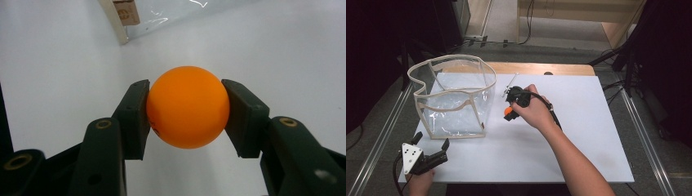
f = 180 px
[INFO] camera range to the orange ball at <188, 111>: 8.4 cm.
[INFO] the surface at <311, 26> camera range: 18.0 cm.
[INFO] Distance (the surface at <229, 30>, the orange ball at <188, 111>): 14.3 cm.
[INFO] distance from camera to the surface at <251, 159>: 17.7 cm.
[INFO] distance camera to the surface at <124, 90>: 19.8 cm.
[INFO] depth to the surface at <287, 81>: 17.9 cm.
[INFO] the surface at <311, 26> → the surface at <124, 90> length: 20.7 cm.
